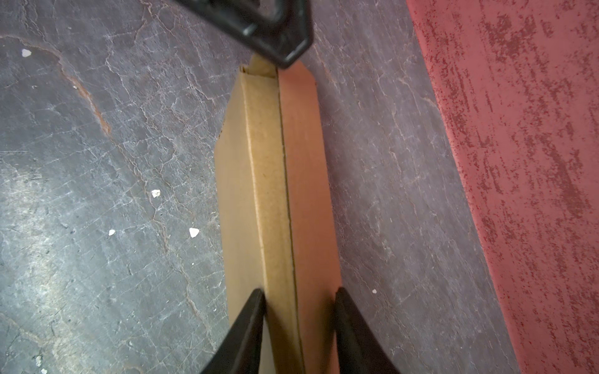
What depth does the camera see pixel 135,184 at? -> 19.1cm.
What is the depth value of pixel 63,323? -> 15.9cm.
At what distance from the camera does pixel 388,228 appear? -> 31.5cm.
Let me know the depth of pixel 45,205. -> 16.4cm.
